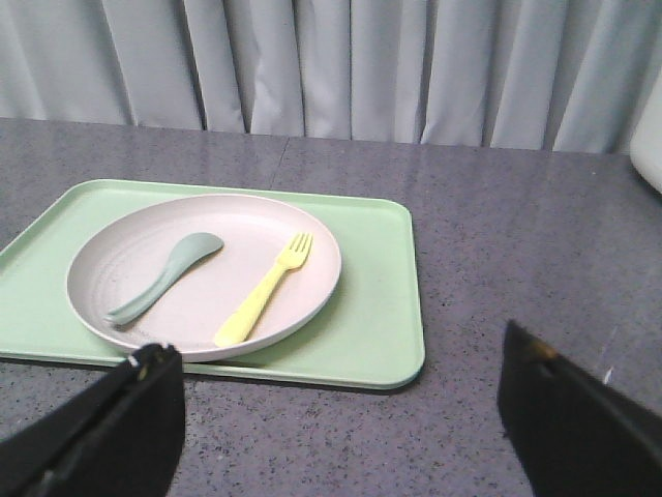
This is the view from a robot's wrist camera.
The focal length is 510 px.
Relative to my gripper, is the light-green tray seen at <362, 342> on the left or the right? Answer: Right
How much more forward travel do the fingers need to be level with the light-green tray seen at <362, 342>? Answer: 24.9 centimeters
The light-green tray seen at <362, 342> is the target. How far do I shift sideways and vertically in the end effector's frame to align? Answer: Right by 2.3 centimeters / down by 14.8 centimeters
